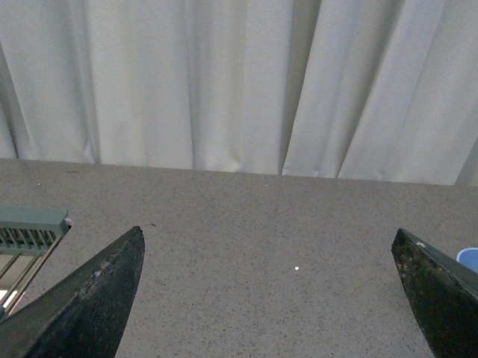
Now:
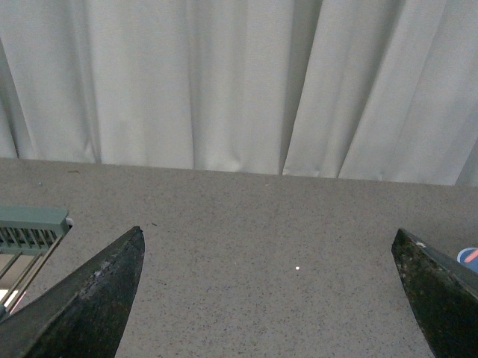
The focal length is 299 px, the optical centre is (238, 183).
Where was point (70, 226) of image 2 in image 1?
[69, 226]
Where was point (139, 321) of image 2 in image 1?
[138, 322]
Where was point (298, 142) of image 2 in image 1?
[297, 142]
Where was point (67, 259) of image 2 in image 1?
[66, 260]
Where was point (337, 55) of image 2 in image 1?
[337, 55]
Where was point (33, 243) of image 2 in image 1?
[32, 244]
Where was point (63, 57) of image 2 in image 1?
[62, 57]
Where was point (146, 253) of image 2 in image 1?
[146, 254]
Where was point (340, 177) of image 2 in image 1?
[340, 177]
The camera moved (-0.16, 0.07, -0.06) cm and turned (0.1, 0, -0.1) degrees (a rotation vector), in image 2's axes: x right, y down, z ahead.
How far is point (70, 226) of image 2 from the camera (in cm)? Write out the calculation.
Match in image 1: (69, 226)
Lens distortion: small
Corrected for the turn = (69, 226) rotated by (-0.1, 0, 0.1) degrees = (69, 226)
Parallax in x = 69 - 70 = -1 px, too small to triangulate
Estimated depth ≈ 49.8 cm
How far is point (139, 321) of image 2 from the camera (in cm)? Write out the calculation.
Match in image 1: (138, 322)
Lens distortion: small
Corrected for the turn = (138, 322) rotated by (-0.1, 0, 0.1) degrees = (138, 322)
Parallax in x = 138 - 139 = -1 px, too small to triangulate
Estimated depth ≈ 36.1 cm
